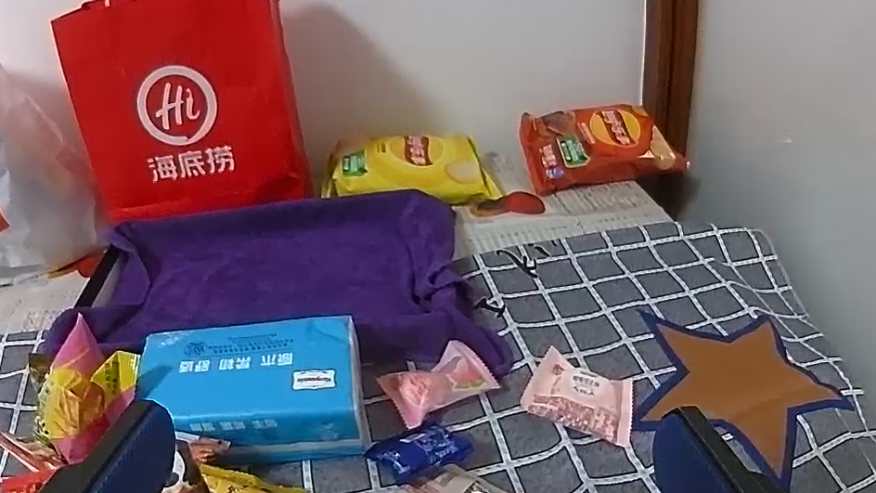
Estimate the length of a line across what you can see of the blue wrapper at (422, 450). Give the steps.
Physical size ≈ 5.1 cm
Edge pixels: (384, 464), (464, 435)
Apparent size = sqrt((464 - 384)^2 + (464 - 435)^2) = 85 px
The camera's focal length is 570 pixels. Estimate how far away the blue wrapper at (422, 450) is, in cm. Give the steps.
Distance = focal length * physical size / apparent size = 570 * 5.1 / 85 = 34.2 cm
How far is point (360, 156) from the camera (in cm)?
62.7
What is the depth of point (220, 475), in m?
0.297
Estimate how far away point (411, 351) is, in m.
0.422
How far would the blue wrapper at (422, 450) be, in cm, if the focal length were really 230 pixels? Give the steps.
Distance = focal length * physical size / apparent size = 230 * 5.1 / 85 = 13.8 cm
